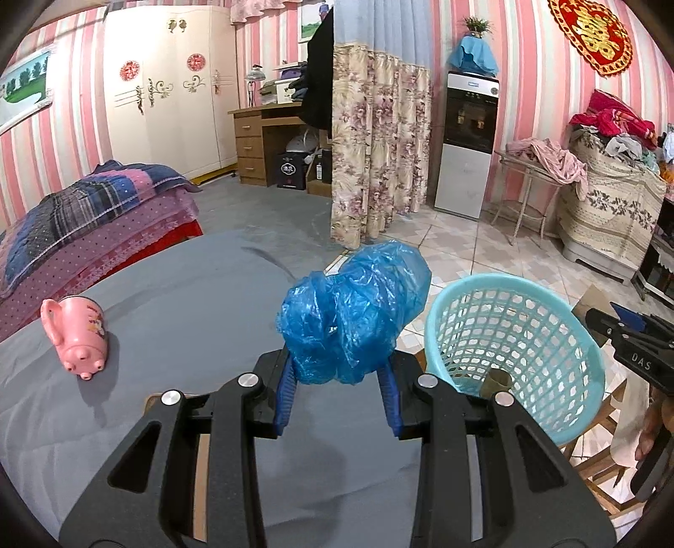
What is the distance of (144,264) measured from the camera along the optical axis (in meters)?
0.34

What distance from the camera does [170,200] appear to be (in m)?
1.01

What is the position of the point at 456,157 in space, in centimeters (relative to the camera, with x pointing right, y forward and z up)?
(81.0, 152.1, 75.5)

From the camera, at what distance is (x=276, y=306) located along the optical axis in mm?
291

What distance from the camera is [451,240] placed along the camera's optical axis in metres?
1.45

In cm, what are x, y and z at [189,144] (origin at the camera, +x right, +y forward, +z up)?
(-153.6, 218.7, 129.6)

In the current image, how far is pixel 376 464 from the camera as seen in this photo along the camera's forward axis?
6.04 inches

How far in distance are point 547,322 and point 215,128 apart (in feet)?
10.28

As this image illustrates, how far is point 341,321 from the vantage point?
0.286 feet

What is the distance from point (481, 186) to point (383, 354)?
72.87 inches

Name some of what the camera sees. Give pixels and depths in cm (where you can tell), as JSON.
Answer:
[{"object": "grey table", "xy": [177, 303], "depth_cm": 28.4}, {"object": "pink pig mug", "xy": [76, 333]}, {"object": "crumpled blue plastic bag", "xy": [354, 312], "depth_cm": 8.7}, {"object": "turquoise basket", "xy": [565, 337]}]

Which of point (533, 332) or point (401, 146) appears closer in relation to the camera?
point (533, 332)

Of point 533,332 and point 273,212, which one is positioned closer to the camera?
point 533,332

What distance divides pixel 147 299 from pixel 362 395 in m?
0.30

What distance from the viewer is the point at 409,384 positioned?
77mm

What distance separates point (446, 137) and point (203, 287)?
1.77 m

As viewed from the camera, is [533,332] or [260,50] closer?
[533,332]

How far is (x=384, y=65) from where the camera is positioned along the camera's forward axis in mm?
865
